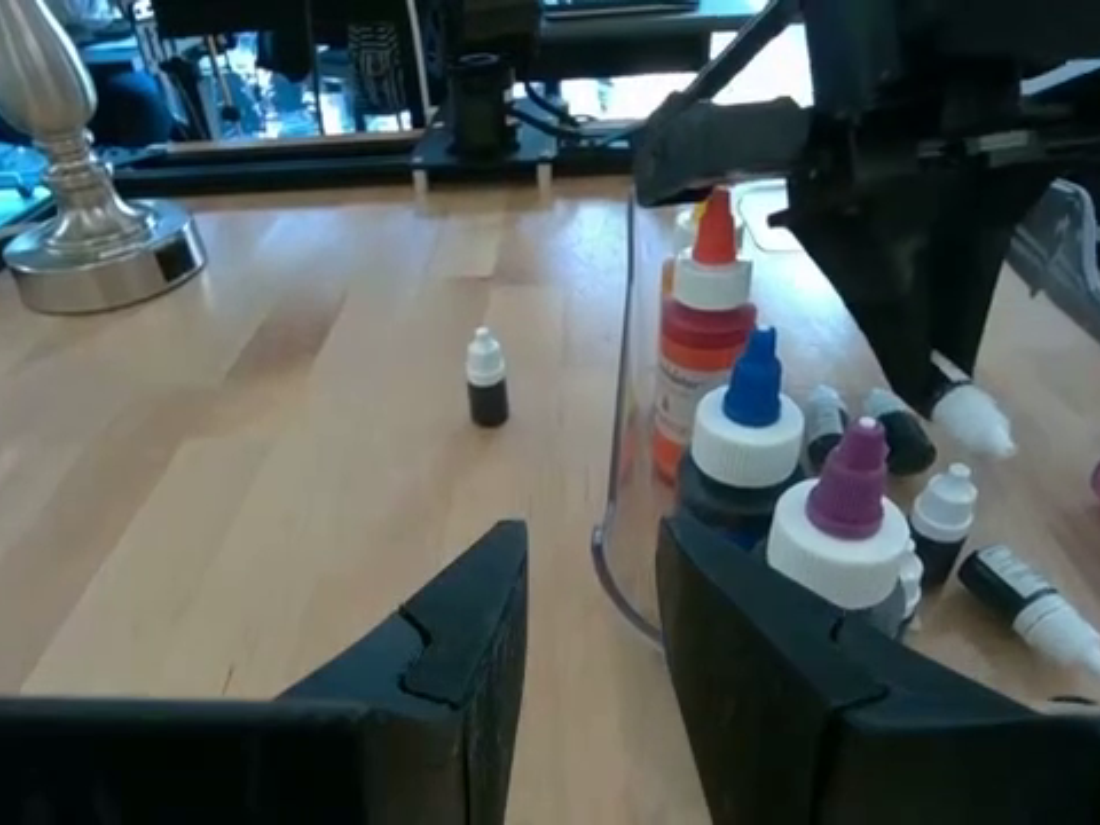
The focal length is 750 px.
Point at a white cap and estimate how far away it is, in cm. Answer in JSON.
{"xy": [484, 351], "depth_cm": 34.5}
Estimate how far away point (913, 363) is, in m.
0.26
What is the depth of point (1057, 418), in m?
0.34
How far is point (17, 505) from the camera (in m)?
0.34
